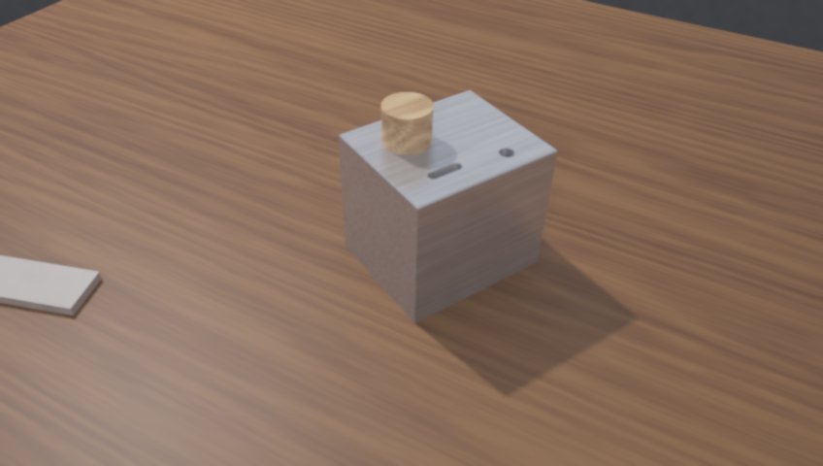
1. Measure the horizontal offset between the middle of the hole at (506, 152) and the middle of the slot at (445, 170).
2.8cm
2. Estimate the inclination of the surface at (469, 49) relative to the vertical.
90°
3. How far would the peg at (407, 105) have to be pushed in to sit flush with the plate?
1.6cm
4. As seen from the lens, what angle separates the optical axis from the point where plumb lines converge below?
49°
